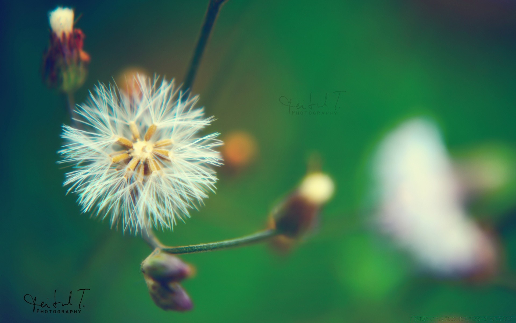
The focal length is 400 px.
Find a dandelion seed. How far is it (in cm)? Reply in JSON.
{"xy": [140, 154], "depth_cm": 3.4}
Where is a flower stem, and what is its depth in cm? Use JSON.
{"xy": [221, 244], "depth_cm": 3.1}
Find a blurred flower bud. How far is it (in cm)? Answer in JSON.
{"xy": [64, 53], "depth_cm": 3.4}
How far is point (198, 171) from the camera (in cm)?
3.6
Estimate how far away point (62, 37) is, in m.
0.03
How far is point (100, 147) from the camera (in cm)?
3.5
